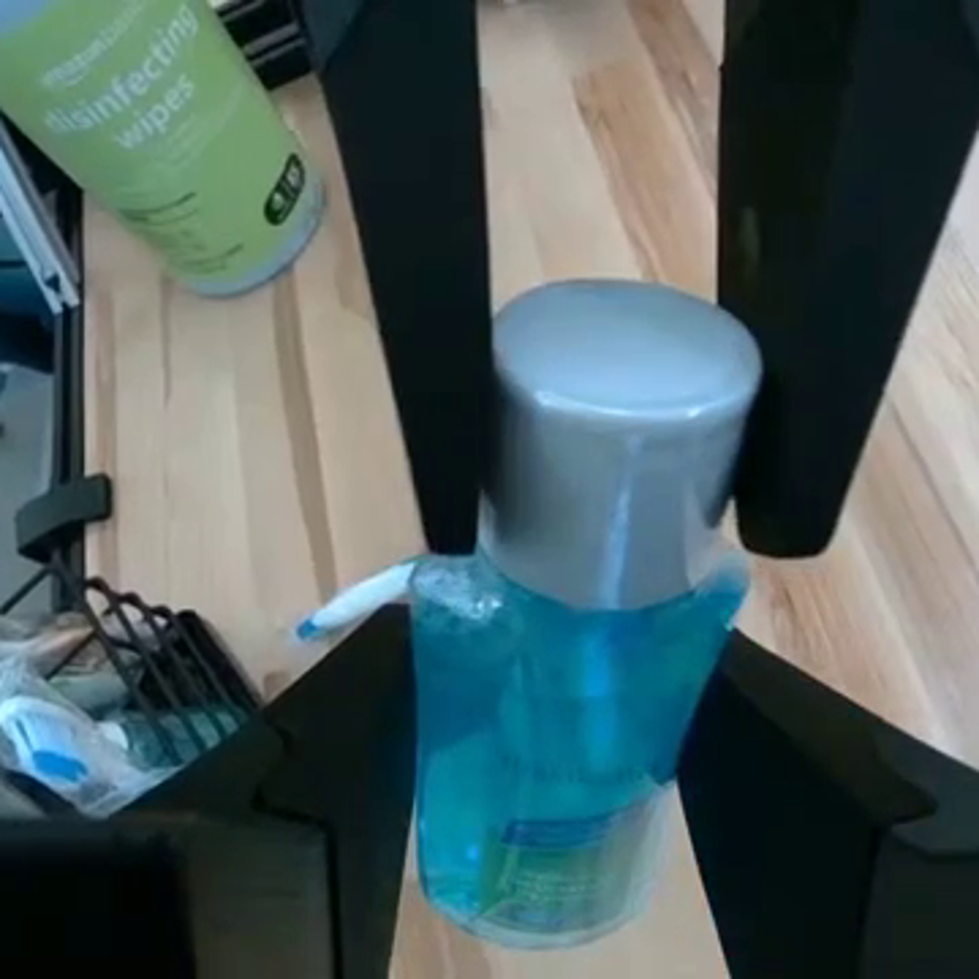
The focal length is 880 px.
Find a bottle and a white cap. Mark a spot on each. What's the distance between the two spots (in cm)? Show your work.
Bottle: pixel (569, 621), depth ≈ 7.5 cm
White cap: pixel (624, 354), depth ≈ 6.7 cm
Difference in the image plane ≈ 2.2 cm
Depth difference = 7.5 - 6.7 = 0.8 cm
Straight-line distance = √(difference in the image plane² + depth difference²) = √(2.2² + 0.8²) = 2.3 cm
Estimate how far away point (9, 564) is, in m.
1.580
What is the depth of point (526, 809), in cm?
8.6
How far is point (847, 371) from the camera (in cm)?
6.5
